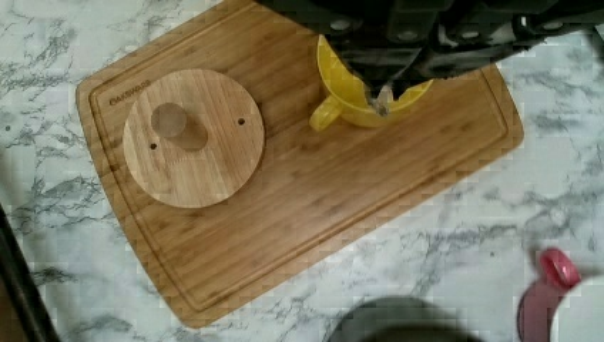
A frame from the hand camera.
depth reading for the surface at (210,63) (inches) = 18.9
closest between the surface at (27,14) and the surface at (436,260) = surface at (436,260)
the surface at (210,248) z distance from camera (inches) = 17.7
